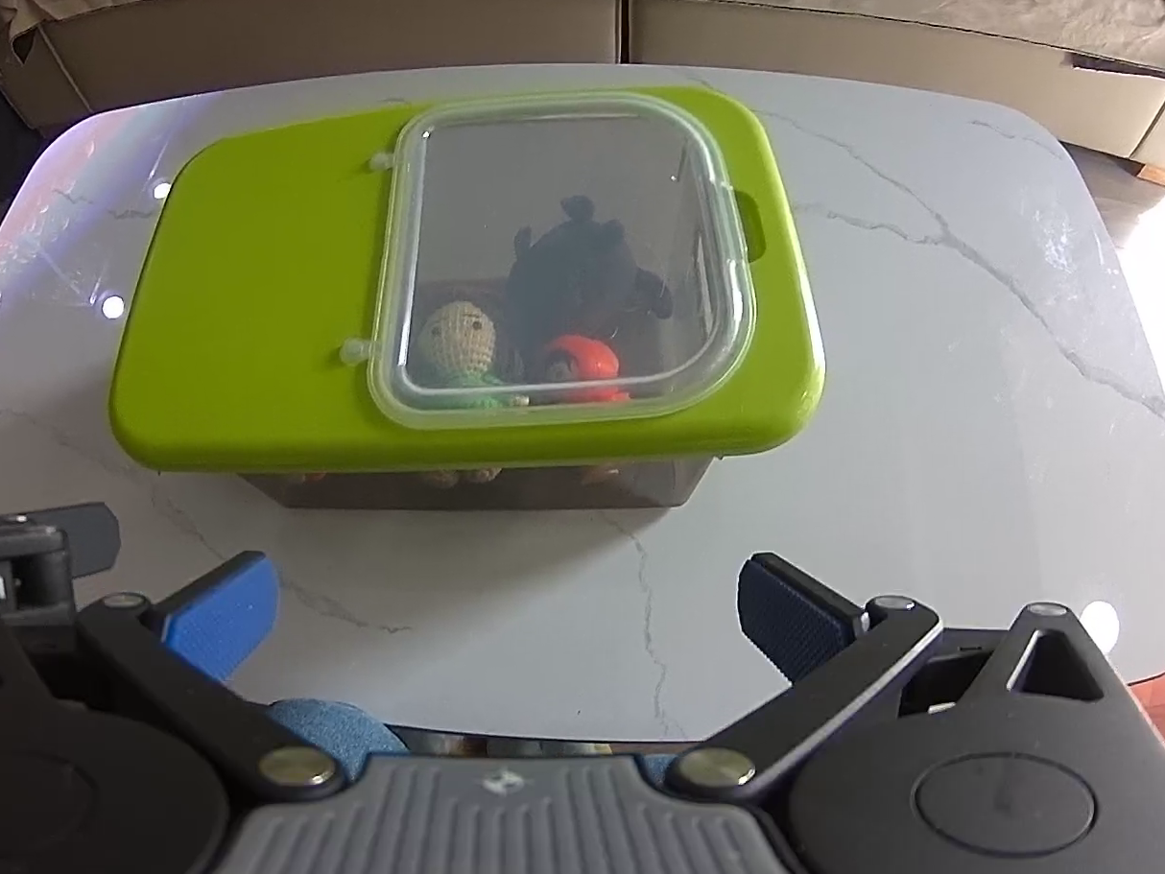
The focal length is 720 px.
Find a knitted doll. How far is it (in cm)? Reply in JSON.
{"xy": [463, 342], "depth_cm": 33.7}
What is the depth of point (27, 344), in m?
0.566
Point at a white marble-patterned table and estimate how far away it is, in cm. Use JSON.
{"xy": [937, 360], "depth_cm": 46.9}
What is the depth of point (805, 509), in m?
0.432
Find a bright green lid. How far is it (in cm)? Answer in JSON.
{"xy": [255, 321], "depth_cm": 35.9}
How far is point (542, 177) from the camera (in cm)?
37.6
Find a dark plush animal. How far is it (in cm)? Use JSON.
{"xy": [579, 270], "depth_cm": 34.7}
